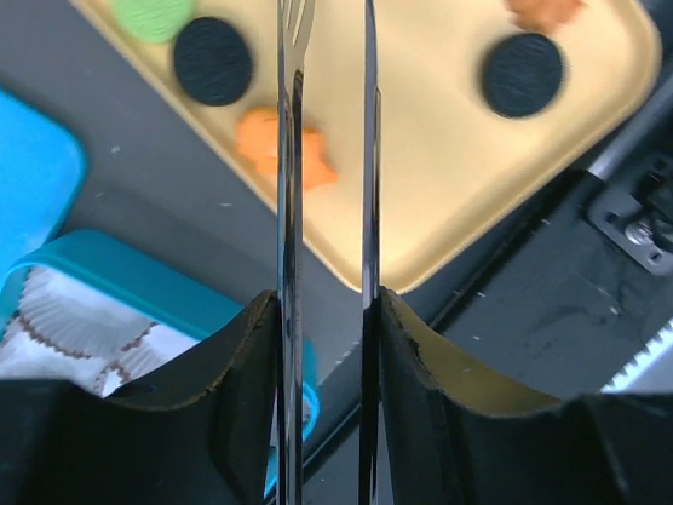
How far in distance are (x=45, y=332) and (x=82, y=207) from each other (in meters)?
0.08

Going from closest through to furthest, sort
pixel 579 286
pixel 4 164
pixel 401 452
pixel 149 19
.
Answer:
pixel 401 452 < pixel 149 19 < pixel 4 164 < pixel 579 286

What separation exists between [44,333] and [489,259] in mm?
283

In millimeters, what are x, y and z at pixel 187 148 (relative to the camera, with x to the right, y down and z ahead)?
(-88, -62, 276)

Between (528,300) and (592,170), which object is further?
(528,300)

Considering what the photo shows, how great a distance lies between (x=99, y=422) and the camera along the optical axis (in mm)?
41

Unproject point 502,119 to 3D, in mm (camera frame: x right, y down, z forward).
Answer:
(97, -78, 276)

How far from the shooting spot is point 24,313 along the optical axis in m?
0.28

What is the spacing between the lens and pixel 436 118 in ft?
0.90

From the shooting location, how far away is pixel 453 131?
10.89 inches

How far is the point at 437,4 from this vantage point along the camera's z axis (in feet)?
0.84

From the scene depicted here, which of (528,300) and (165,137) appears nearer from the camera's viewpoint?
(165,137)

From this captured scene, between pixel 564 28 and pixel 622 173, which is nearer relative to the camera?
pixel 564 28

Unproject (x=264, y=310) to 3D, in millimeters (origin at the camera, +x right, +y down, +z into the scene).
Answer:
(-19, 15, 124)

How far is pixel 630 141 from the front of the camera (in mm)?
281

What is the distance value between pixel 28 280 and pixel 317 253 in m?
0.17

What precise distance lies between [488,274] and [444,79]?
0.418ft

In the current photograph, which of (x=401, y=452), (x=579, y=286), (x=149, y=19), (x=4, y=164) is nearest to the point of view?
(x=401, y=452)

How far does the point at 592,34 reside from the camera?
0.26 m

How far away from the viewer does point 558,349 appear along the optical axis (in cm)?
31.8

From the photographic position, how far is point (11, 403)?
3.3 centimetres

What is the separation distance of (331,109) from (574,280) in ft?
0.62

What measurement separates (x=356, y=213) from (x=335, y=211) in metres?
0.01
